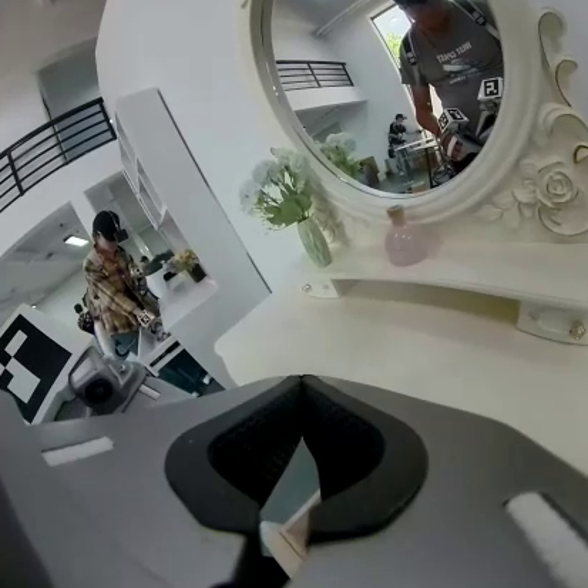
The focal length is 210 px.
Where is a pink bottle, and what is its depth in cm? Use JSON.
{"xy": [406, 245], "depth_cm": 37.8}
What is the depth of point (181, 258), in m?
1.365
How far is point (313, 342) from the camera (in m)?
0.460
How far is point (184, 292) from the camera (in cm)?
145.9
